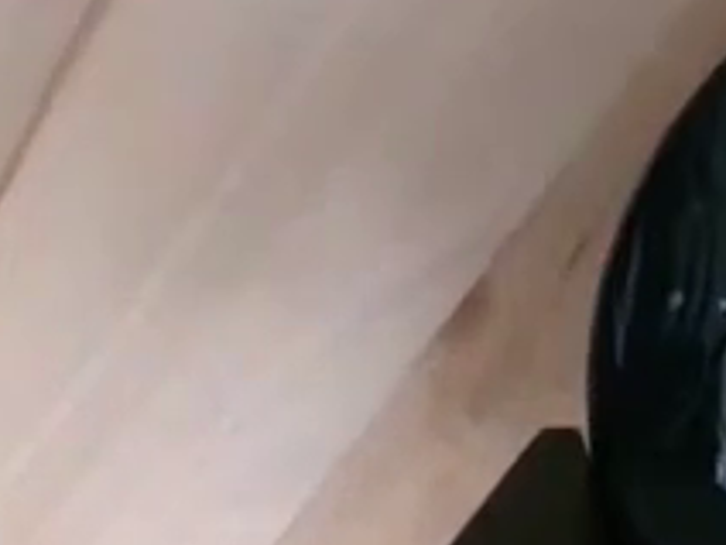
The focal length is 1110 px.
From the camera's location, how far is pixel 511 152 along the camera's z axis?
112 millimetres

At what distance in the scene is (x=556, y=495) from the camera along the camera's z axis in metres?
0.09

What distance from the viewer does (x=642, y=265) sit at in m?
0.10

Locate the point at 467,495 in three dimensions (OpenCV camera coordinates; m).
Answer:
(0.012, 0.025, 0.125)

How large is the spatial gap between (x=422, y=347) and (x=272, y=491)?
0.03 m

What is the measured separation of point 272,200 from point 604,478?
47 mm

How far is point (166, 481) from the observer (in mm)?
131

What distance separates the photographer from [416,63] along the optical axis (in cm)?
11.0

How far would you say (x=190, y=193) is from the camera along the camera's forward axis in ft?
0.39

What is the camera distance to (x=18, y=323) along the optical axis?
12.7 centimetres

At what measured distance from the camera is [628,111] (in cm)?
10.8

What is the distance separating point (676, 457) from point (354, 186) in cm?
4.3

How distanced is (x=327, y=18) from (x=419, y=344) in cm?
3.5

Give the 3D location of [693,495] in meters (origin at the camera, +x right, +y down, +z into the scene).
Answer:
(0.026, 0.018, 0.086)

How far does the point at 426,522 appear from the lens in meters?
0.13

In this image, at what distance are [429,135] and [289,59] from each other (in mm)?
16

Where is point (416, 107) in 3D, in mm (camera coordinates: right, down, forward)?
(6, -16, 112)

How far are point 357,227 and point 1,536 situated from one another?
5.9cm
